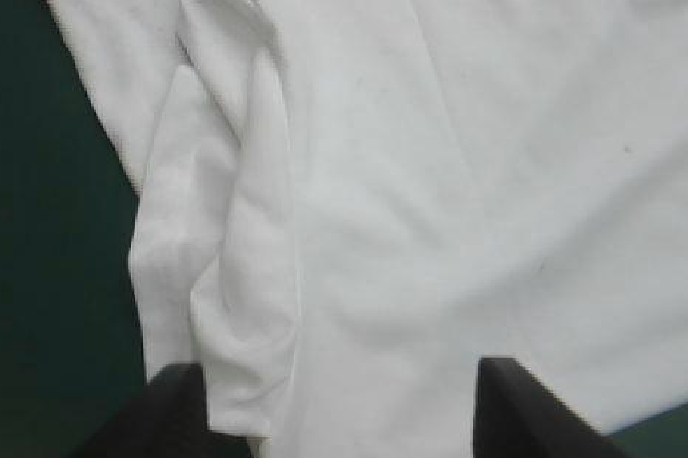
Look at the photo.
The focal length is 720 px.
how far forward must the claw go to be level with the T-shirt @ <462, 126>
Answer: approx. 243 millimeters
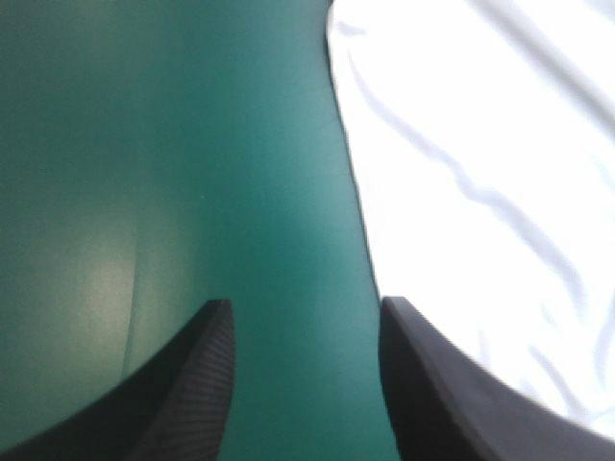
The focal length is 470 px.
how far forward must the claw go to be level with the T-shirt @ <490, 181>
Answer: approx. 176 millimeters
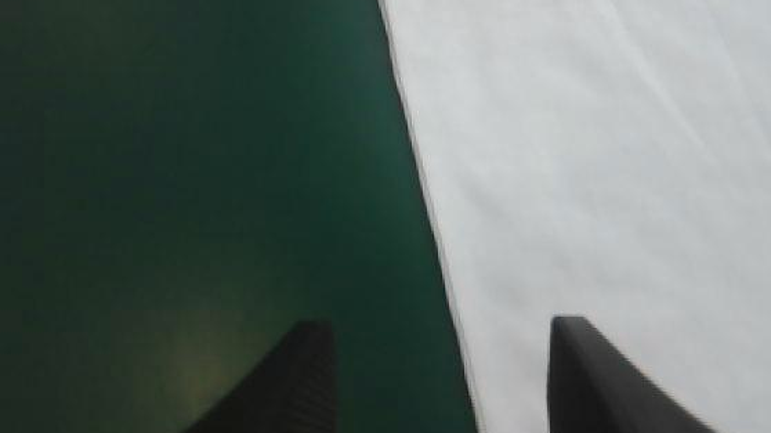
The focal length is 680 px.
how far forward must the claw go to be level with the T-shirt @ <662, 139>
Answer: approx. 138 millimeters
